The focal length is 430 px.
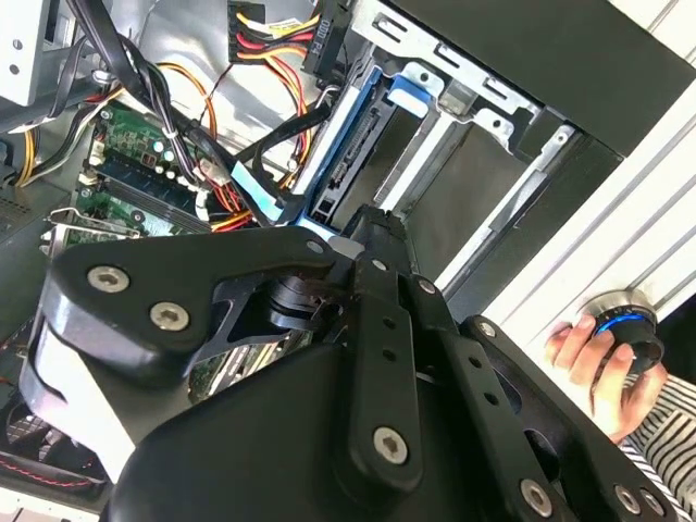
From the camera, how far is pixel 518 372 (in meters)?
0.107

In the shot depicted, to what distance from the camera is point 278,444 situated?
6.3 centimetres

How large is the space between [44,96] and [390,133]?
19.9cm

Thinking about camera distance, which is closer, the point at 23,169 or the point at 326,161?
the point at 326,161

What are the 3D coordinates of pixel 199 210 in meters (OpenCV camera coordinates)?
(-0.098, -0.033, 0.288)

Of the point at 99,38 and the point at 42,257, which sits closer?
the point at 99,38

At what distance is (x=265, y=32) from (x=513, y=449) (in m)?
0.166

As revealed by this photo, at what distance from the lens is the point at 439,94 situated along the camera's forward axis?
170 mm

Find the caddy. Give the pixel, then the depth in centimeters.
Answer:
(360, 141), 18.8 centimeters

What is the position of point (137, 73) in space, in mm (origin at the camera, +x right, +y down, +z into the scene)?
(-111, -99, 227)

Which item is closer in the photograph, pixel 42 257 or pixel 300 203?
pixel 300 203

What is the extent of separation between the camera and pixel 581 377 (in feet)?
1.278

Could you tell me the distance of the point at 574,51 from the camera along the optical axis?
148 mm

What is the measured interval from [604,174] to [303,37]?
12.6 cm

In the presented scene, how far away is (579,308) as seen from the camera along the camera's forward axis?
0.422 metres

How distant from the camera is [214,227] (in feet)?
0.960

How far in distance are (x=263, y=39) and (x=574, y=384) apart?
1.283 feet

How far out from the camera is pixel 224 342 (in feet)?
0.324
